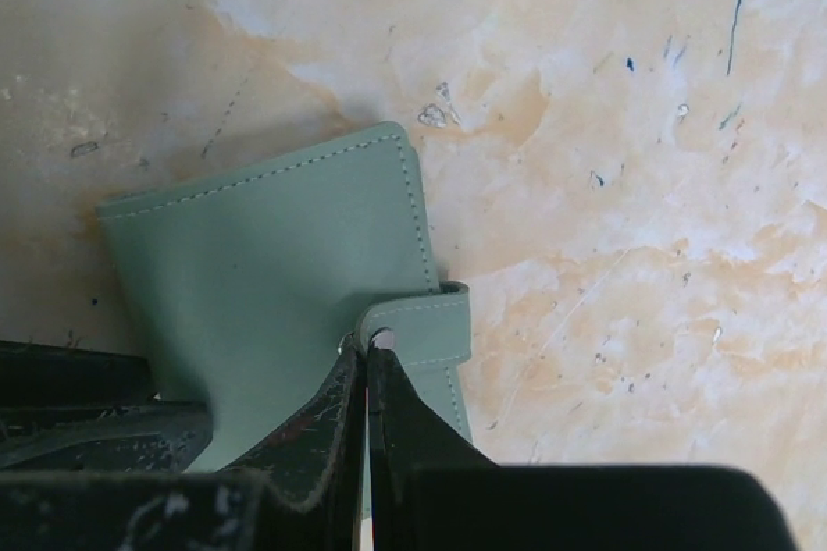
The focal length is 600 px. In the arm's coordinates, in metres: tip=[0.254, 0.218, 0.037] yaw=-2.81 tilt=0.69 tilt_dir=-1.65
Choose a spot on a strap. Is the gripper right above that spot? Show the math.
Strap: pixel (428, 319)
Spot straight below the gripper: (346, 328)
Error right in the image ≈ 0.017 m
Error up in the image ≈ 0.007 m
Image right, in the arm's axes = (cos(yaw), sin(yaw)) = (cos(-2.81), sin(-2.81)) = (-0.946, -0.326)
Image up, in the arm's axes = (-sin(yaw), cos(yaw)) = (0.326, -0.946)
Move = error right * image right + error up * image up = 0.017 * (-0.946, -0.326) + 0.007 * (0.326, -0.946) = (-0.014, -0.012) m
Goal = tip + move = (0.254, 0.218) + (-0.014, -0.012) = (0.240, 0.206) m
Length of the move = sqrt((-0.014)^2 + (-0.012)^2) = 0.018 m
Lined up (within 0.02 m)? 0.018 < 0.02, so yes
